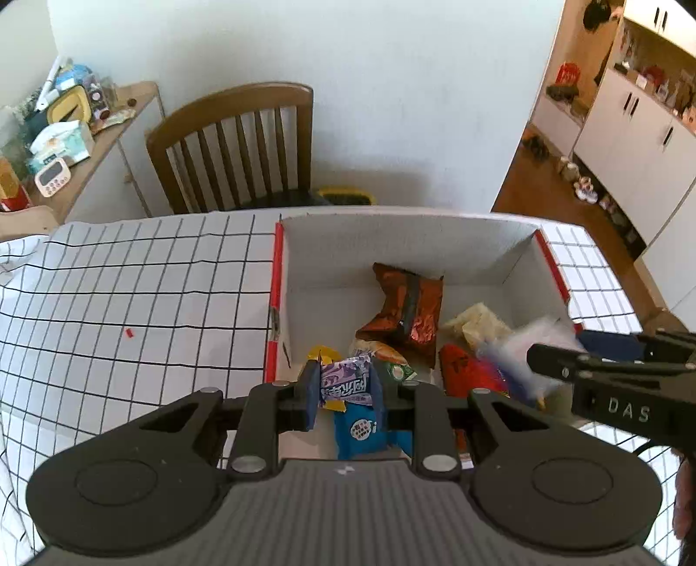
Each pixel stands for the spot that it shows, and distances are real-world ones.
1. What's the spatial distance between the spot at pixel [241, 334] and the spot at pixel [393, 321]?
Approximately 163 millimetres.
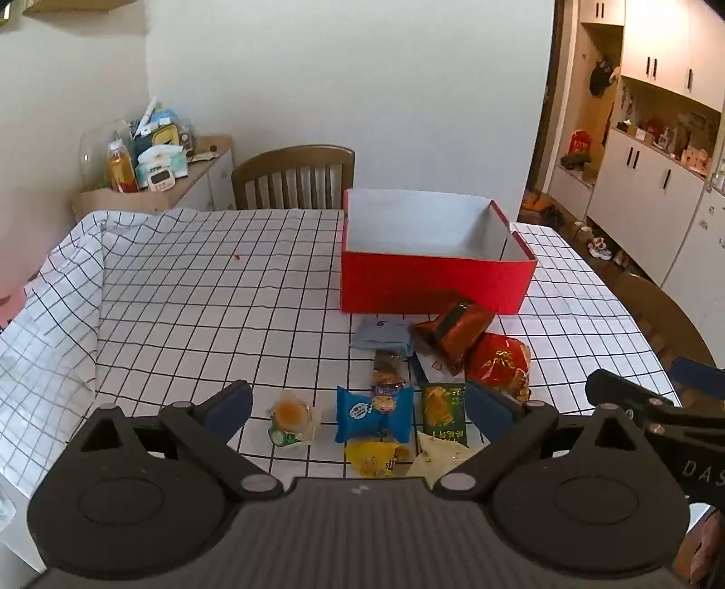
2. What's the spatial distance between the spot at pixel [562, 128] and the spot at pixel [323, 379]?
Approximately 3220 millimetres.
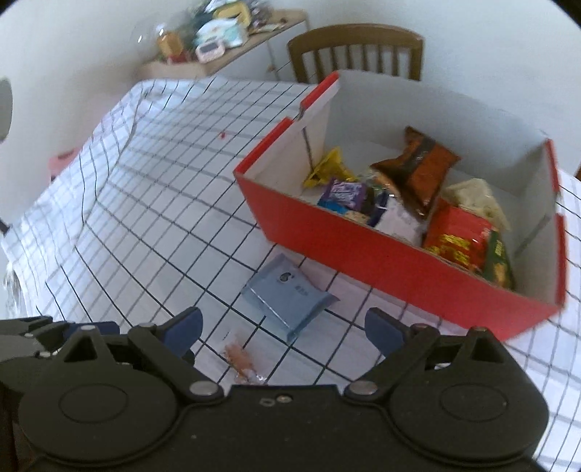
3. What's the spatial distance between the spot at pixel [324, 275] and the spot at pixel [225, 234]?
Approximately 132 millimetres.
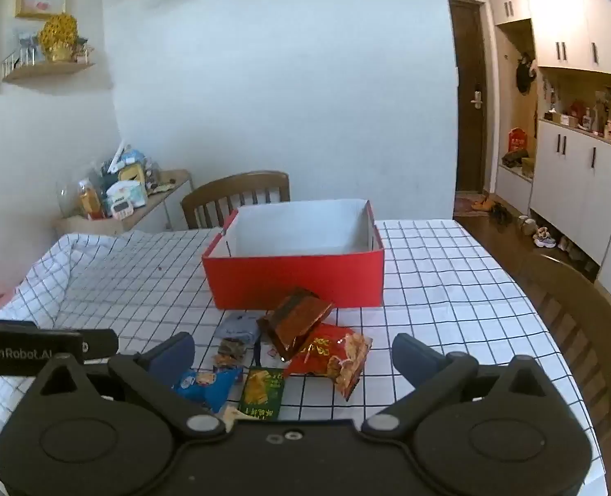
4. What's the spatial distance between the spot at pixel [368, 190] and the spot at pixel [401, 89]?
Approximately 499 millimetres.
